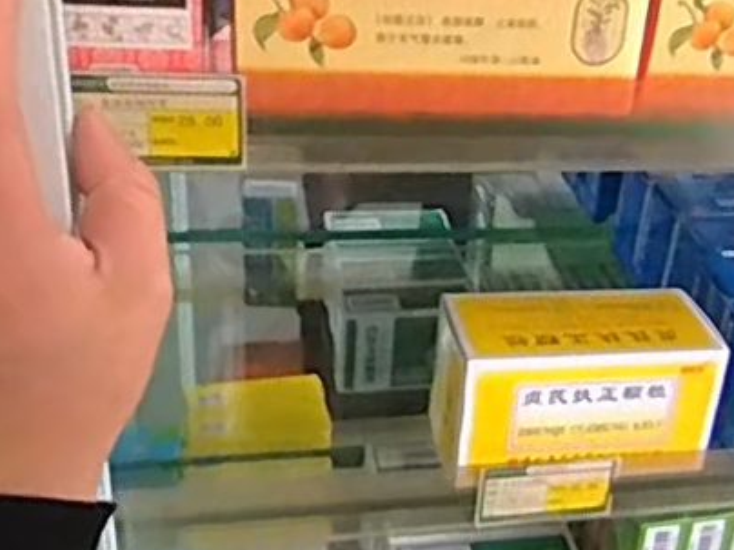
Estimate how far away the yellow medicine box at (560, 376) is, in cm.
54.0
